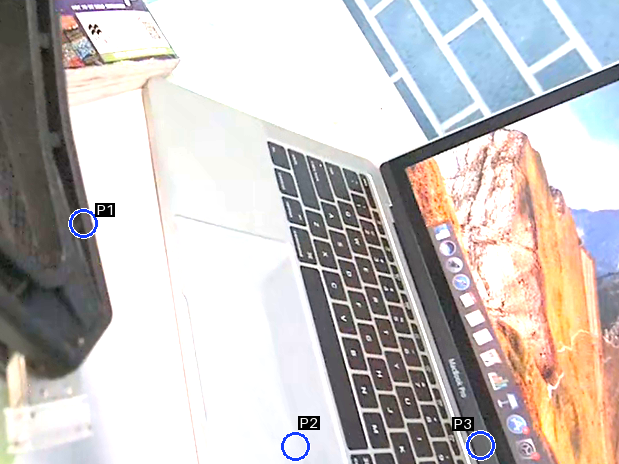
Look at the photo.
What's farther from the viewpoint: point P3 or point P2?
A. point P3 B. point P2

A

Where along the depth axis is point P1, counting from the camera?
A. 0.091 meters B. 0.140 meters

A

